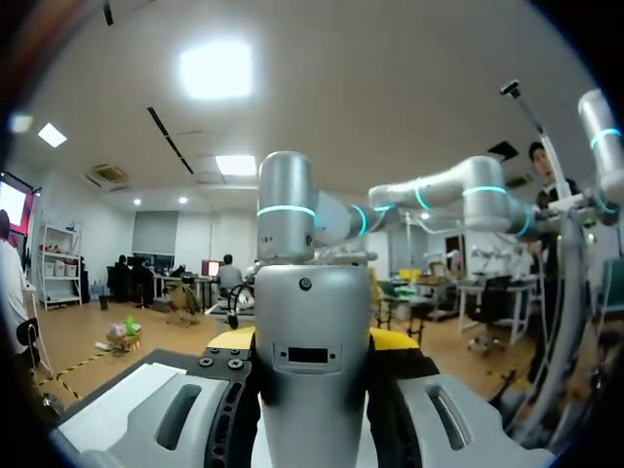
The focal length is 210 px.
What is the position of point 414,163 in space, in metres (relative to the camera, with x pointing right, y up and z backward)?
(1.491, 1.194, -2.745)

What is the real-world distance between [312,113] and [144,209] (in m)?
5.22

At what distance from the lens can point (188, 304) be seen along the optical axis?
2.80 metres

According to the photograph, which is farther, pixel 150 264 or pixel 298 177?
pixel 150 264

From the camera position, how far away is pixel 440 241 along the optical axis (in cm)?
484.1

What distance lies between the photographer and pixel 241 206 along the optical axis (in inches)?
178.42

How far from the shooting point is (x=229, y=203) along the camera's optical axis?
14.199 ft

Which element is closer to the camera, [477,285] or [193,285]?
[477,285]

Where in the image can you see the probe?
(312, 381)

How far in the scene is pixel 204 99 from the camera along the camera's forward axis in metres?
1.47

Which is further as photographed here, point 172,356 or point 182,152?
point 182,152

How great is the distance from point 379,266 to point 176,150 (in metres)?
4.57

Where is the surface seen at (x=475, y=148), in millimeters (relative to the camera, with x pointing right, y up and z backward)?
(2223, 1305, -2050)

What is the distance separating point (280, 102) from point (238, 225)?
339.8cm

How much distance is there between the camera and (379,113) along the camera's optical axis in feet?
5.99

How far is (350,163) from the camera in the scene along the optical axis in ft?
9.67

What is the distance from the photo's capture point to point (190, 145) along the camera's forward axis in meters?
2.20

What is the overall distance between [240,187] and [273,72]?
2.59 meters
